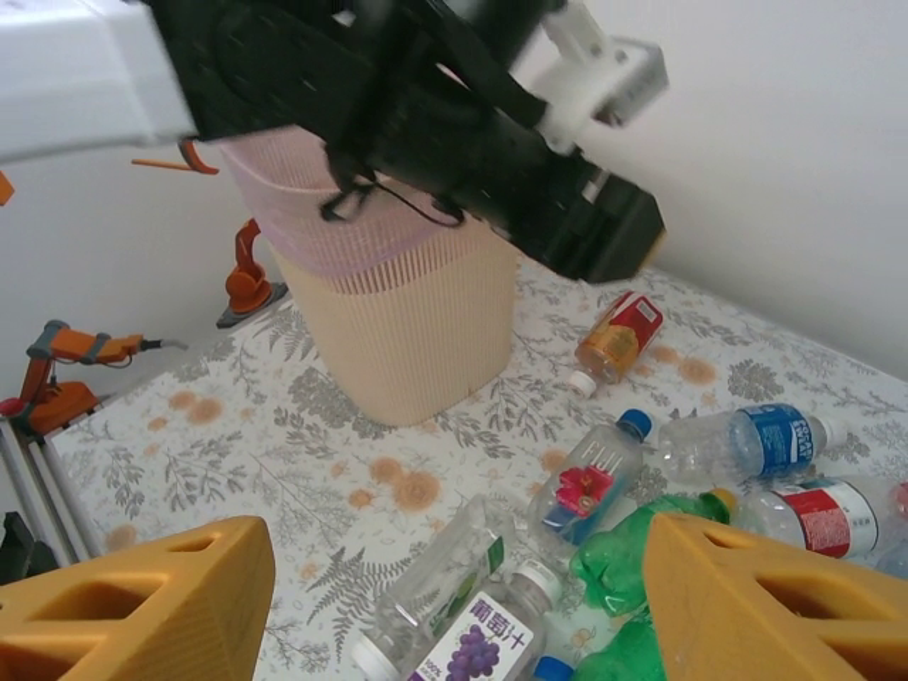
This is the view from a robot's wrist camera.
- the purple grape-label bottle @ (490, 639) left or right of hand: Right
- vertical fingertip jog to the purple grape-label bottle @ (490, 639) in wrist frame: 30.8 centimetres down
- fingertip plane to the purple grape-label bottle @ (490, 639): 20.1 centimetres
